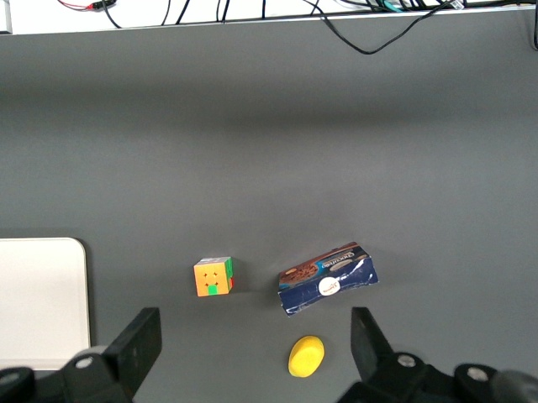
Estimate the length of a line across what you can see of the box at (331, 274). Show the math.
Actual size: about 15.6 cm
Endpoints: (279, 294), (371, 259)
Size in pixels = sqrt((371 - 279)^2 + (294 - 259)^2) = 98 px
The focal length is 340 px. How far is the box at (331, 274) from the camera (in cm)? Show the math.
Depth = focal length * actual size / size in pixels = 340 * 15.6 / 98 = 54.1 cm
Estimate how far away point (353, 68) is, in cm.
60.7
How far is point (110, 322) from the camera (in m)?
0.654
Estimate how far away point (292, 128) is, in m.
0.615
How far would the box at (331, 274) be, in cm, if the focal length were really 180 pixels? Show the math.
Depth = focal length * actual size / size in pixels = 180 * 15.6 / 98 = 28.7 cm
